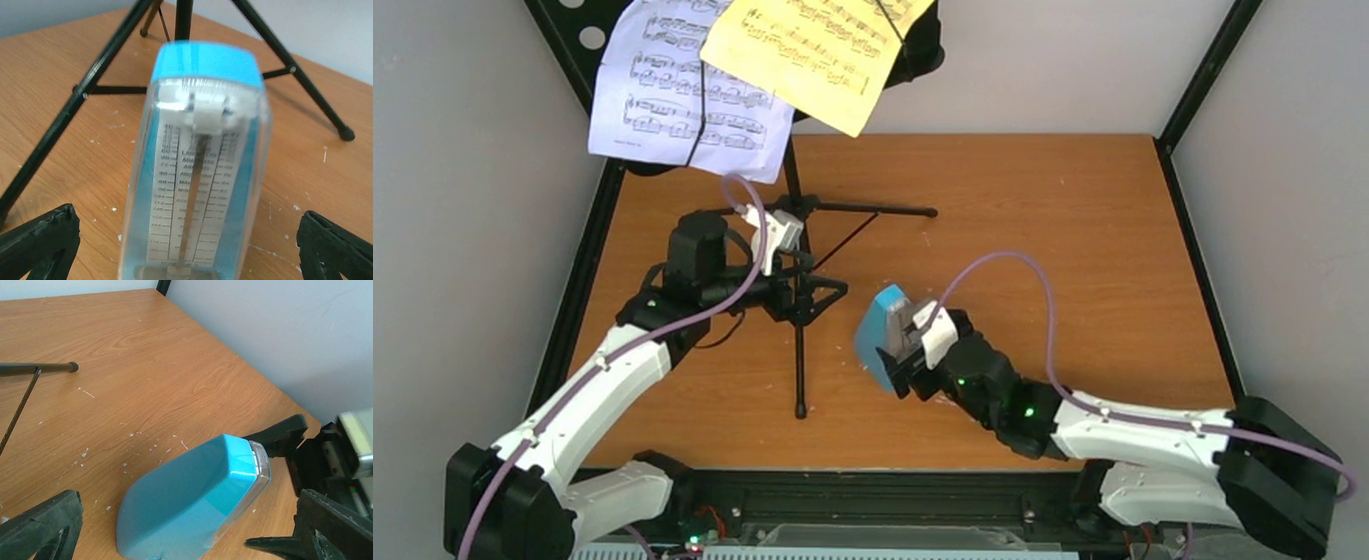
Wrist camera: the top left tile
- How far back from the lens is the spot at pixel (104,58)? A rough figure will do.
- Maybe 21 cm.
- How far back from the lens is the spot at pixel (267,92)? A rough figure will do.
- Maybe 42 cm.
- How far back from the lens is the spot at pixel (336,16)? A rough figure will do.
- Maybe 45 cm.
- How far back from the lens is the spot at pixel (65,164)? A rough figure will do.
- Maybe 28 cm.
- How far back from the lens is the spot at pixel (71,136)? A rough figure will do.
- Maybe 31 cm.
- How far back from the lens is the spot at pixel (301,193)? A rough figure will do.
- Maybe 28 cm.
